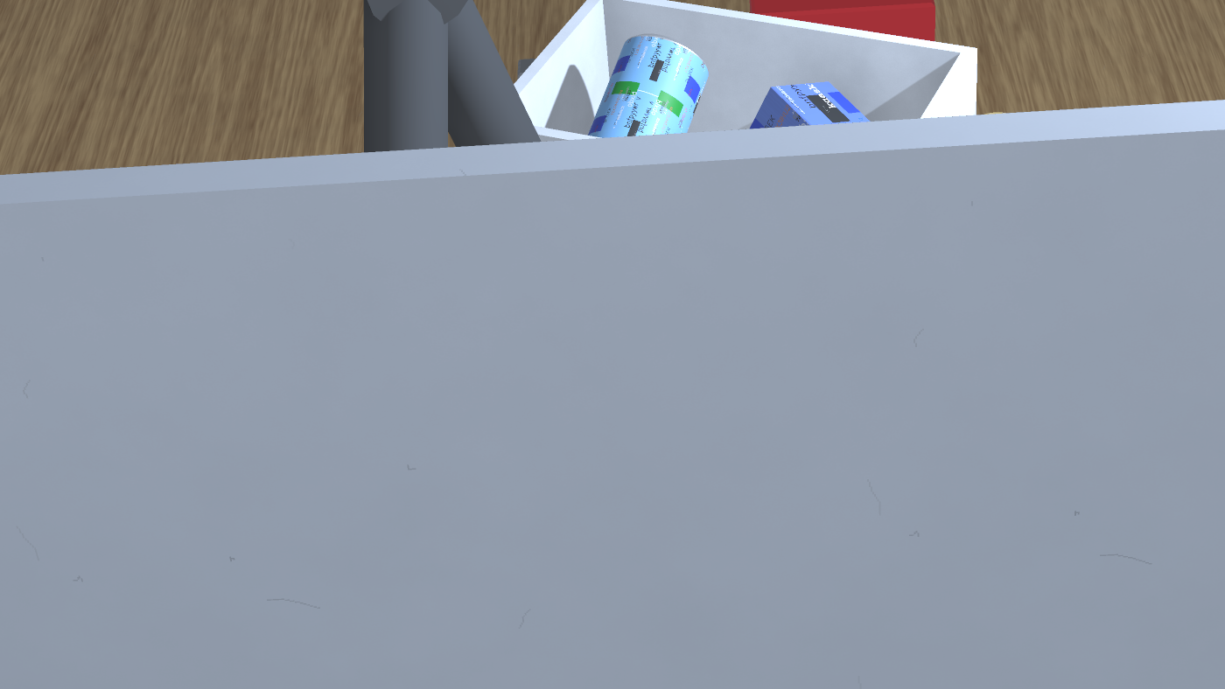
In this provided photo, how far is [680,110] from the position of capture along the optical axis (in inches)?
67.56

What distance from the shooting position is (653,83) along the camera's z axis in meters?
1.710

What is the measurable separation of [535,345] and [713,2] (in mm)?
2963

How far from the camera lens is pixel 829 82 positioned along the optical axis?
1.764m

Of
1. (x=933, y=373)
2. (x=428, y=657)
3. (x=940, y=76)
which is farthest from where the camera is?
(x=940, y=76)

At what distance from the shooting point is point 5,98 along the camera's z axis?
147.56 inches

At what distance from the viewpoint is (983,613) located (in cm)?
100.9

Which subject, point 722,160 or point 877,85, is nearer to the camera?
point 722,160

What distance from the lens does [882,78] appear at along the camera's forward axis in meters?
1.752

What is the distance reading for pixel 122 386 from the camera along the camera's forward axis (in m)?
0.935

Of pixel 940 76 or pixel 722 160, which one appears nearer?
pixel 722 160

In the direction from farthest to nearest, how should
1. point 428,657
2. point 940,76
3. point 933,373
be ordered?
1. point 940,76
2. point 428,657
3. point 933,373

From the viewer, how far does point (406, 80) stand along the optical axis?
55.74 inches

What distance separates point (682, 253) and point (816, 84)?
881 mm

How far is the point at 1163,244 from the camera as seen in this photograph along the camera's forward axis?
35.20 inches

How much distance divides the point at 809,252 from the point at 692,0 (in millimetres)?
2987

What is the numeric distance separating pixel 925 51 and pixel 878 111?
2.66 inches

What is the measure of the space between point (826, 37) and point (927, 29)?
4.152 feet

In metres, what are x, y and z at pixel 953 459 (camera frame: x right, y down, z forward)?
(0.136, 0.046, 0.958)

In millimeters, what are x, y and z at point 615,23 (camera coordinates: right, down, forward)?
(2, -244, 1823)

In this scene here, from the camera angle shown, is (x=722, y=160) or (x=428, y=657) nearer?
(x=722, y=160)

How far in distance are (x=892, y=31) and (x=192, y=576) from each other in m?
2.113

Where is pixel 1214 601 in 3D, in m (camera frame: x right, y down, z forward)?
(0.252, 0.108, 1.005)
